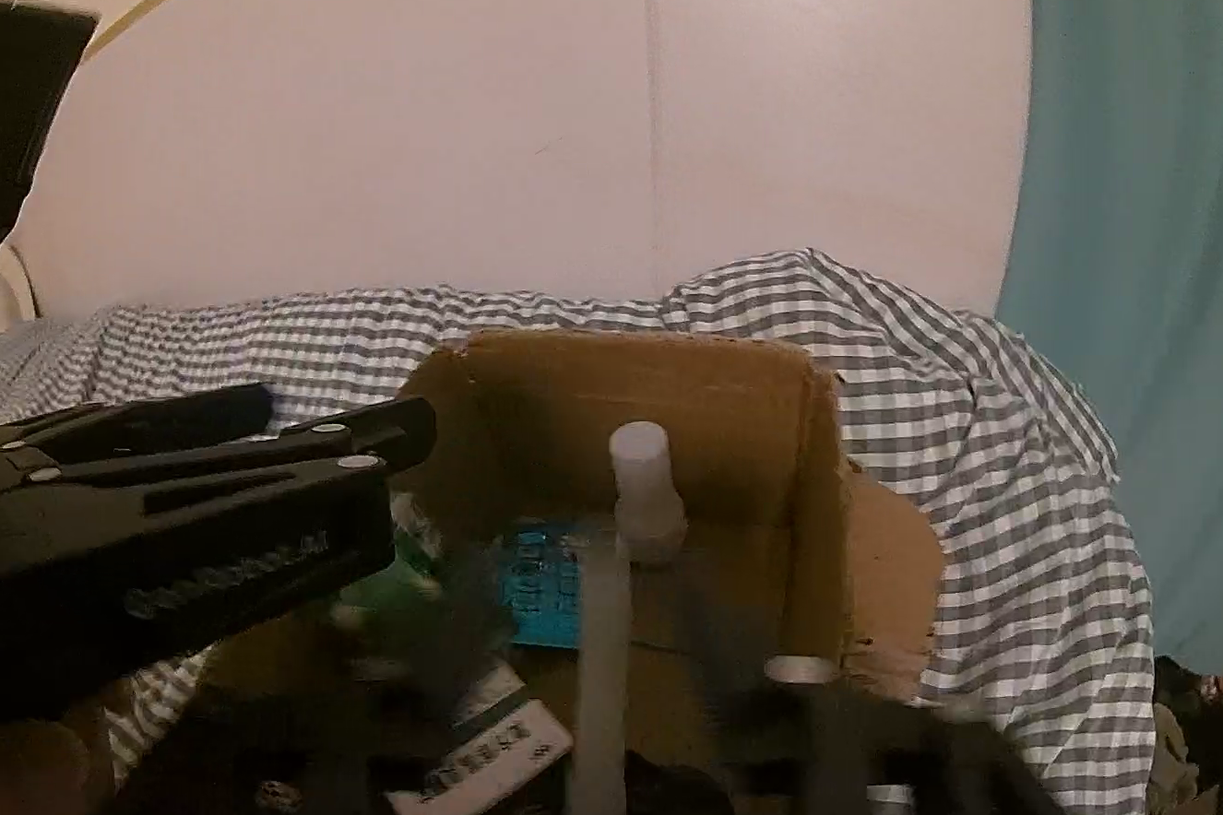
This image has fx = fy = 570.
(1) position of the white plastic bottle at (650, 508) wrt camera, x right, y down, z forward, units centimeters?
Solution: (3.9, 5.4, 31.9)
